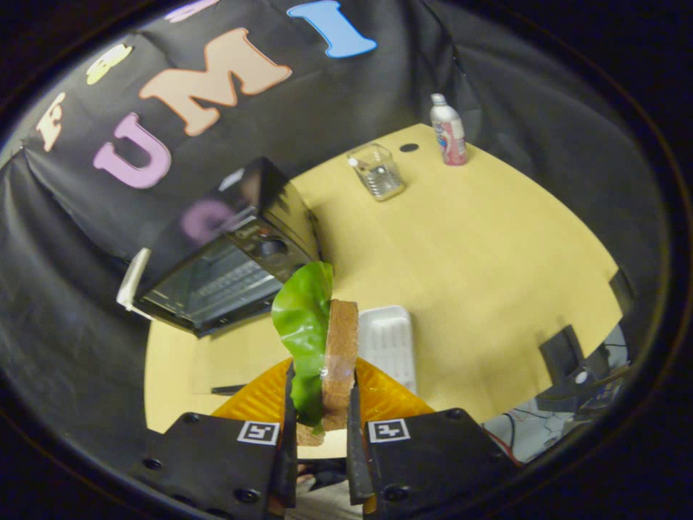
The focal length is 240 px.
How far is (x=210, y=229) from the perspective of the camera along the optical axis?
0.959ft

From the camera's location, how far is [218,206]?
33.2cm

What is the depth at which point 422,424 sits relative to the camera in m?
0.061

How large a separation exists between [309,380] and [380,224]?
399mm

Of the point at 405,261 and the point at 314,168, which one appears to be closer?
the point at 405,261

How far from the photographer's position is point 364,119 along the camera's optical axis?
2.020ft

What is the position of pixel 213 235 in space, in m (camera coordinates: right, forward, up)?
(-0.175, 0.277, 0.040)

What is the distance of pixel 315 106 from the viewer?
548 millimetres

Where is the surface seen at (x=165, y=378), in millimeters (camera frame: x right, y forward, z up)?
(-501, 434, -382)

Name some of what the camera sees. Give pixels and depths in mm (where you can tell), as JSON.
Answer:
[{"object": "orange plate", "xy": [387, 398], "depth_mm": 88}, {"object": "yellow desk", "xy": [492, 268], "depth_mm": 315}, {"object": "toaster oven", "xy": [225, 253]}, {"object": "food", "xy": [326, 354]}]

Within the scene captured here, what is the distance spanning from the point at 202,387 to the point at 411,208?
630mm

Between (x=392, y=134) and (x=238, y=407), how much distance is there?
32.56 inches

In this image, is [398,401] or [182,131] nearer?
[398,401]

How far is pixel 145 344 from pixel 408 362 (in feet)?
3.398

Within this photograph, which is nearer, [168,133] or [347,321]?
[347,321]

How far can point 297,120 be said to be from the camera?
577 millimetres

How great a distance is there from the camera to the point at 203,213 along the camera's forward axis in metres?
0.345

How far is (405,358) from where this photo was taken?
0.273 metres
